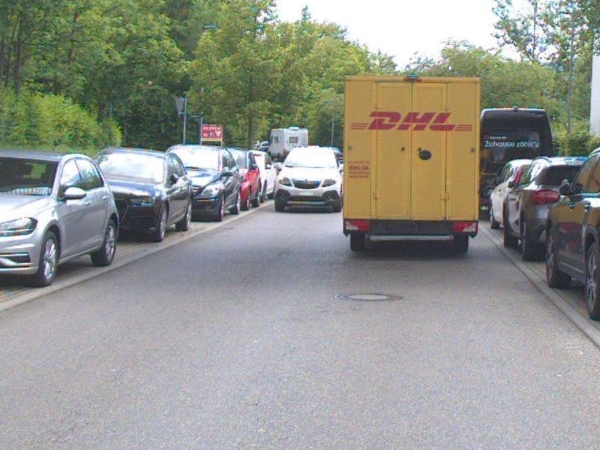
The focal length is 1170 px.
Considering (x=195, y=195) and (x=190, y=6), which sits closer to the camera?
(x=195, y=195)

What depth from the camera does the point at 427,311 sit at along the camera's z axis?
38.8 ft

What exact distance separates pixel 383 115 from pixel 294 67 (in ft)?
79.0

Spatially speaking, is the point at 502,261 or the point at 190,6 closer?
the point at 502,261

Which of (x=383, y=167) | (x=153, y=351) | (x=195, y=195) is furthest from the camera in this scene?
(x=195, y=195)

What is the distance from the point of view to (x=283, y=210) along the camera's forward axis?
3197 centimetres

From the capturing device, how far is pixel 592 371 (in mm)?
8463

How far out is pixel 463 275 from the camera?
15394mm

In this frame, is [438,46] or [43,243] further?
[438,46]

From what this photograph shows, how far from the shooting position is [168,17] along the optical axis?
6015 centimetres

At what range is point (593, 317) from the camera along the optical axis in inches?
437

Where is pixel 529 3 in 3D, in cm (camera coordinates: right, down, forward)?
(1547, -1426, 7770)

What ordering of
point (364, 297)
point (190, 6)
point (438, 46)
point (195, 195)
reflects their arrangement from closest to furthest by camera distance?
point (364, 297) < point (195, 195) < point (438, 46) < point (190, 6)

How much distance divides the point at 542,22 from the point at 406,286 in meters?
64.2

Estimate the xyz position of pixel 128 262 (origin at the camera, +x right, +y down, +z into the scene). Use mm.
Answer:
(-2404, 492, 16899)

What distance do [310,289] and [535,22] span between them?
220 feet

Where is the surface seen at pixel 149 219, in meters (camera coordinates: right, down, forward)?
(-2.49, -0.10, 19.91)

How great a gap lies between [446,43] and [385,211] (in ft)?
120

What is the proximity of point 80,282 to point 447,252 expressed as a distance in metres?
6.91

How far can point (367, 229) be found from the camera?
17653 mm

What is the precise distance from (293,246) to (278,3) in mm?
22528

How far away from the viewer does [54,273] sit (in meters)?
13.7

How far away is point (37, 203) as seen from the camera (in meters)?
13.6
